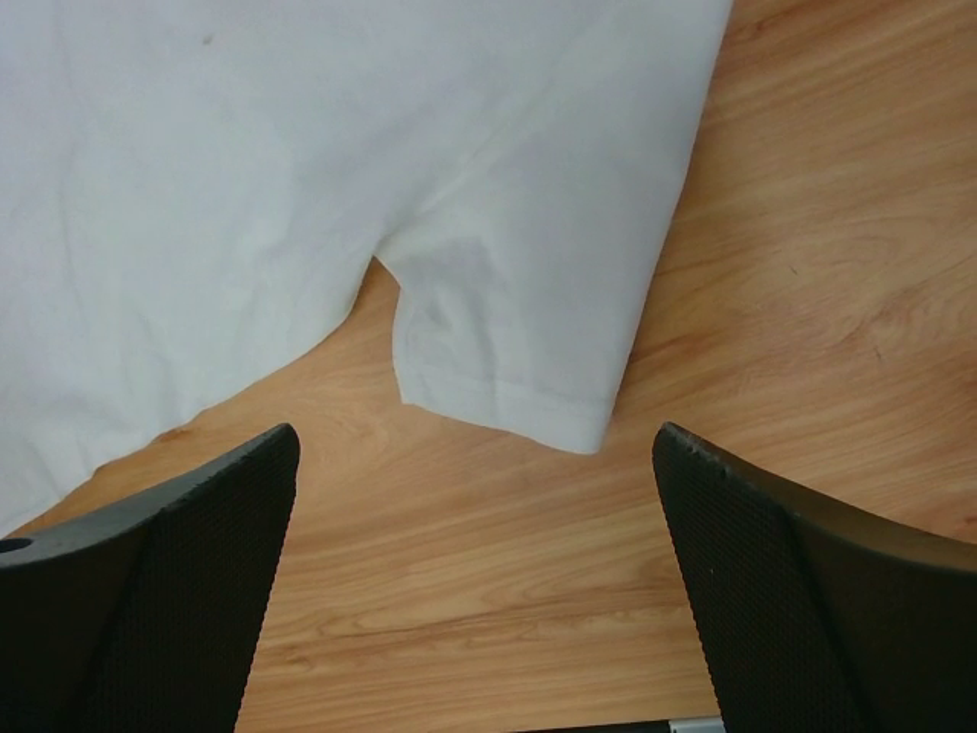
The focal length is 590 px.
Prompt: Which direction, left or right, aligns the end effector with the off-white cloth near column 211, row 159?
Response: Left, judging by the image.

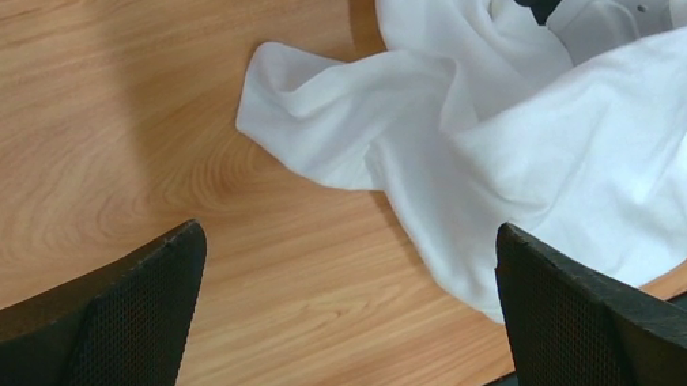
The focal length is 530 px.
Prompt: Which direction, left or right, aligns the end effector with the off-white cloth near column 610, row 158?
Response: Right, judging by the image.

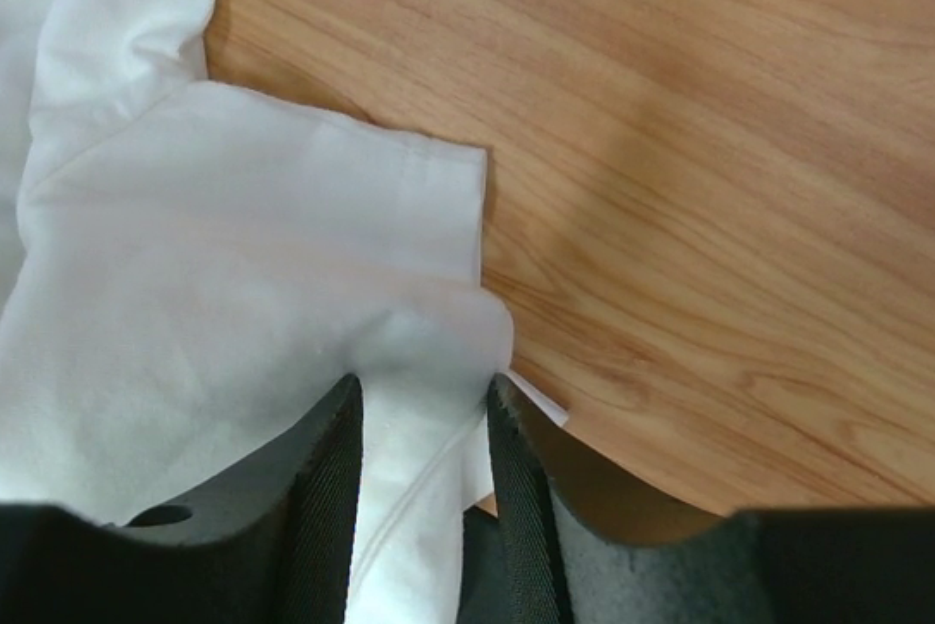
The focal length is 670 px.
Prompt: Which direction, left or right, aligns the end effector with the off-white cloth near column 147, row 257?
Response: Left, judging by the image.

